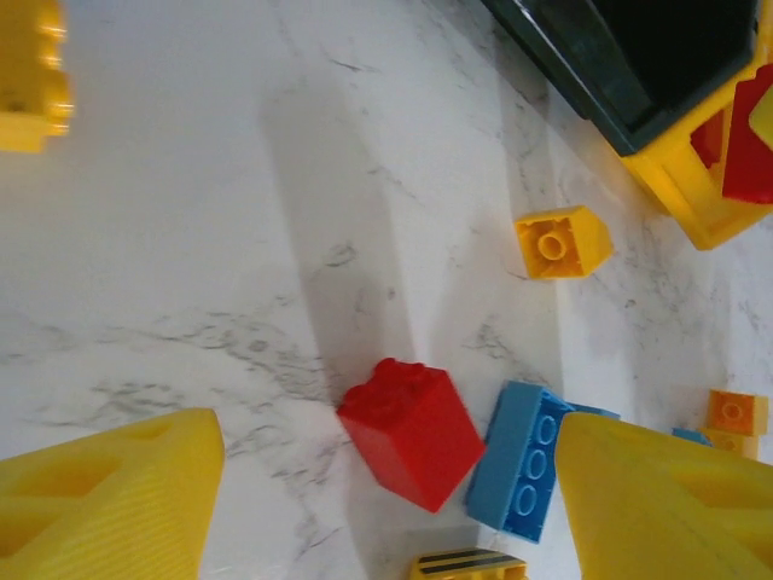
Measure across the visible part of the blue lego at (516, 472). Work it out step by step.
Physical size: about 6.3 cm
Opposite edges: (498, 529), (545, 388)
Size in the image = sqrt((545 - 498)^2 + (529 - 388)^2) = 149 px
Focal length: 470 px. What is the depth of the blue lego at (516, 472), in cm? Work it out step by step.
Distance = focal length * physical size / size in the image = 470 * 6.3 / 149 = 19.9 cm
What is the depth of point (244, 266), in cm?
15.2
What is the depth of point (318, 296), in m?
0.168
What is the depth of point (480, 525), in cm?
22.0
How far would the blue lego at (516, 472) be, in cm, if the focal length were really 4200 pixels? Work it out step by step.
Distance = focal length * physical size / size in the image = 4200 * 6.3 / 149 = 177.6 cm
